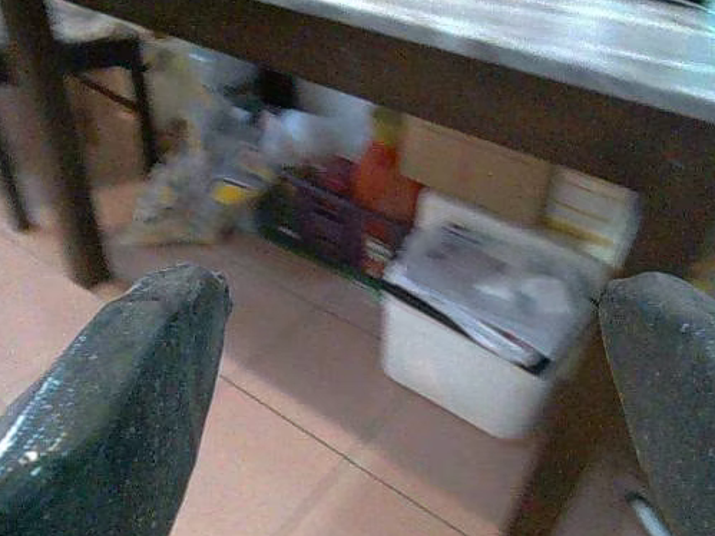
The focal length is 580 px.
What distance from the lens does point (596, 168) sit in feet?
1.619

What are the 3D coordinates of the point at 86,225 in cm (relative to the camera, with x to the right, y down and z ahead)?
(-54.4, -8.5, 120.7)

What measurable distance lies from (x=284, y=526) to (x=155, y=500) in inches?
34.51

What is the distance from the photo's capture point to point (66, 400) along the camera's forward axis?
0.063 metres

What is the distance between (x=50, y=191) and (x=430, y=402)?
83.4cm

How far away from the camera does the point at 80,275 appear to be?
4.152ft

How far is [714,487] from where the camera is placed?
0.069 m

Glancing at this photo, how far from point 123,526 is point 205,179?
1274 millimetres

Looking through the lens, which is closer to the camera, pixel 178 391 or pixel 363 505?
pixel 178 391

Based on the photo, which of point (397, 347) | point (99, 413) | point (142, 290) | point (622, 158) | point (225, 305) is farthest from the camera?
point (397, 347)

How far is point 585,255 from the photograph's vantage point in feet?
3.297

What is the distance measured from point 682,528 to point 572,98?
0.450m

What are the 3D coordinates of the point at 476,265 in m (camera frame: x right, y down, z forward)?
(0.203, -0.004, 0.982)

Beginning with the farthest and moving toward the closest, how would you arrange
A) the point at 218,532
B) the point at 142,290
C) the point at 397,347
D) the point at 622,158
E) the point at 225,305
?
the point at 397,347 > the point at 218,532 > the point at 622,158 > the point at 225,305 > the point at 142,290

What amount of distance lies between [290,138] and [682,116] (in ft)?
3.347

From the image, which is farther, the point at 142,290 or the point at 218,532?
the point at 218,532

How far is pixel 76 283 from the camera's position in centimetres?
129.7

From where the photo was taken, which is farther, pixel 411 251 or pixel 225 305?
pixel 411 251

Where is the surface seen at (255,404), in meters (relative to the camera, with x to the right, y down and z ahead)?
(-0.177, 0.242, 1.042)

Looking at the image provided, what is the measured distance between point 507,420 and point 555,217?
0.379 metres

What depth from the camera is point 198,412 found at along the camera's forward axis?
0.087 m

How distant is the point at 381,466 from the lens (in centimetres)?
95.4

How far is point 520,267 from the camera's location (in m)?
0.976
